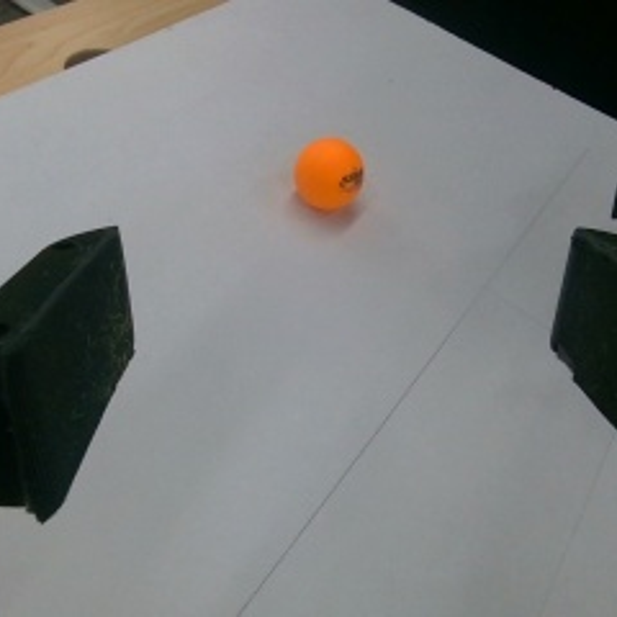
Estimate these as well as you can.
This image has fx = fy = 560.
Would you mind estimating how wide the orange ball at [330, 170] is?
My estimate is 3.7 cm.
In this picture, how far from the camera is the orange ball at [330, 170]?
The depth is 30.2 cm.
